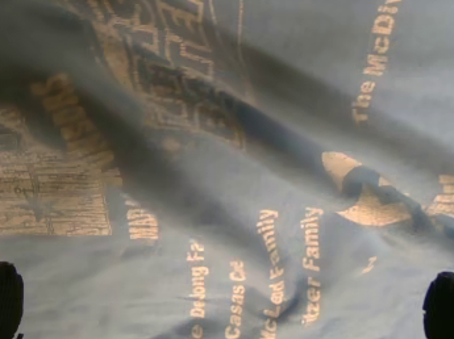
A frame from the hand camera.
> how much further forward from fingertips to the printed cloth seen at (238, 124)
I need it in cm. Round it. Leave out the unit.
7
